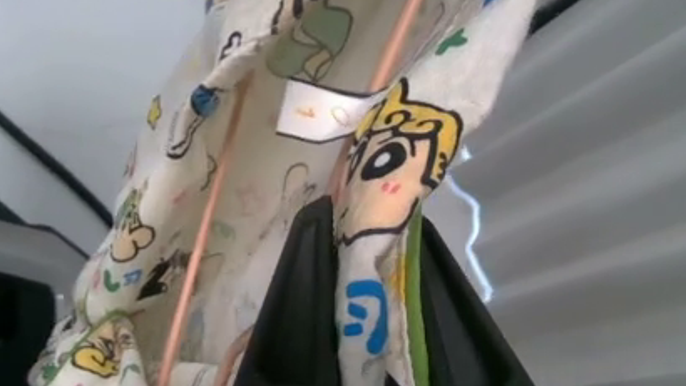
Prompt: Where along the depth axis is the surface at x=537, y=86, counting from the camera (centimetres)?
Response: 146.3

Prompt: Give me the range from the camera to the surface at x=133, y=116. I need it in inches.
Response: 45.5

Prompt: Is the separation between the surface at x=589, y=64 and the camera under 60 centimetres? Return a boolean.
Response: False

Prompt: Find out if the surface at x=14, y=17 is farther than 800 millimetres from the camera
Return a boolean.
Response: True

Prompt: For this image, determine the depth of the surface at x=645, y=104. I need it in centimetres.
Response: 121.1

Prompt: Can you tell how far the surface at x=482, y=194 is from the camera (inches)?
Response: 63.5

